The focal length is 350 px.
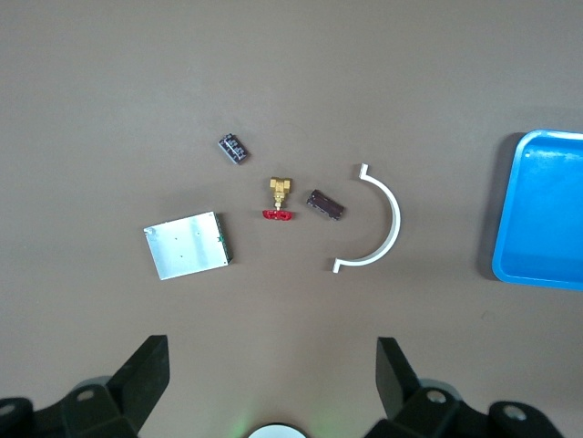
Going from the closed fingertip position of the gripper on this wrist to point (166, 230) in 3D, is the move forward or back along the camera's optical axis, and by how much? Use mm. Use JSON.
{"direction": "forward", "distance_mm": 453}

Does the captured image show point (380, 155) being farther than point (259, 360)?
No

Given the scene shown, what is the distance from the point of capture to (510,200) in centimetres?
58.7

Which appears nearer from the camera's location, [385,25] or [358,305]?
[385,25]

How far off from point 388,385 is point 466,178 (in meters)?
0.573

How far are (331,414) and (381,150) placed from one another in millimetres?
528

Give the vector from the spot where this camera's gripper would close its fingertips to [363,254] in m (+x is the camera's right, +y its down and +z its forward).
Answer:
(0.138, -0.005, 0.485)

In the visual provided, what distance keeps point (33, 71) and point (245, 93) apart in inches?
14.74

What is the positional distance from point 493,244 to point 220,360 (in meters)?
0.561

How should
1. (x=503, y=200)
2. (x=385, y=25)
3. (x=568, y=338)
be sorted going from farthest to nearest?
(x=568, y=338), (x=503, y=200), (x=385, y=25)

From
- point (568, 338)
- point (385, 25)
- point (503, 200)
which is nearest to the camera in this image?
point (385, 25)

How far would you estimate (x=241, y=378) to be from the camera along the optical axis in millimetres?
702

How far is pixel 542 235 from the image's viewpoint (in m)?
0.628

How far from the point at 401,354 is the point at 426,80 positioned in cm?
57.4

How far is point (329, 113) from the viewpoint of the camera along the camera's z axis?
608mm

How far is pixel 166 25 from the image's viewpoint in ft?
1.940

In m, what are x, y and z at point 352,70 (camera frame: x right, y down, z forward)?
(0.097, -0.257, 0.594)

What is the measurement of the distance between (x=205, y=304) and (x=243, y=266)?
10.7cm

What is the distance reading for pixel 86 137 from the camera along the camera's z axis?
62.9cm

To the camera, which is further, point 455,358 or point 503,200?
point 455,358

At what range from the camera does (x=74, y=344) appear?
701 mm

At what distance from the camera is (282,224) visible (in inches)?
25.40

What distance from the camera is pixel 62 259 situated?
0.670 m

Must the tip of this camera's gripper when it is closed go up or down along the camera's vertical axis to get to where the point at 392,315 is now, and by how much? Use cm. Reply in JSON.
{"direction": "down", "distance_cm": 11.3}

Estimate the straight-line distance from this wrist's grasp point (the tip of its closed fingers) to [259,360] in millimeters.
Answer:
573

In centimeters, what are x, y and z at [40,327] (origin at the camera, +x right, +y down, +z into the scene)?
(-50.5, 20.7, 69.6)

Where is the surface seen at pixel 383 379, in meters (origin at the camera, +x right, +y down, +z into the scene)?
(0.035, 0.062, 0.139)
